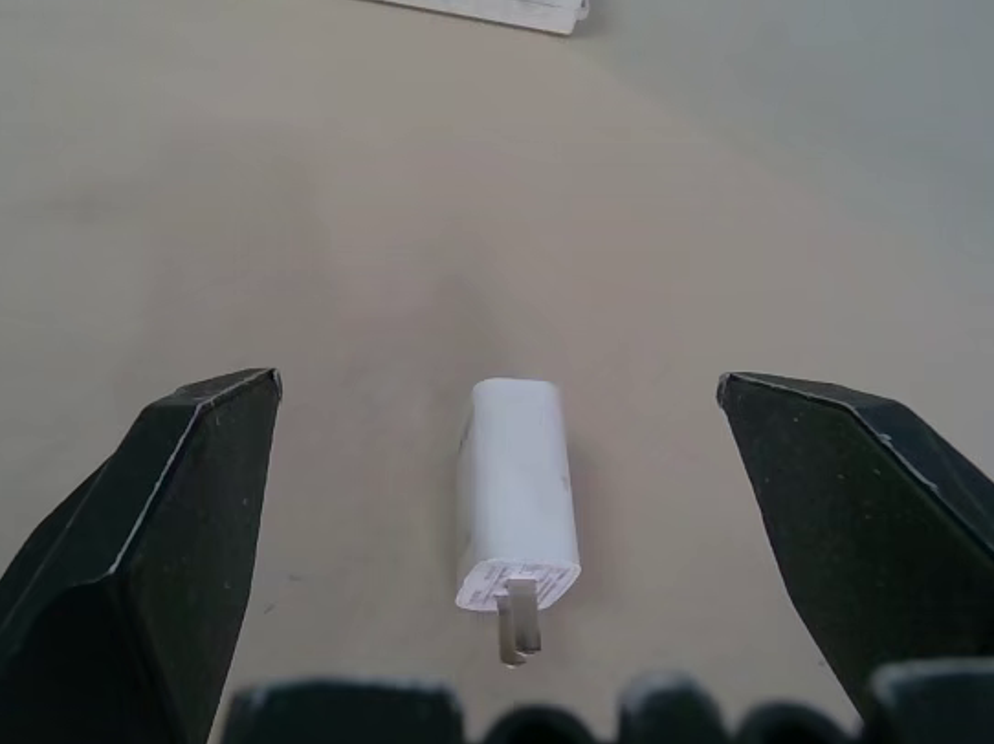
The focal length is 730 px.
- the white charger width, estimated: 27 millimeters
- longest extent of the white charger: 67 millimeters
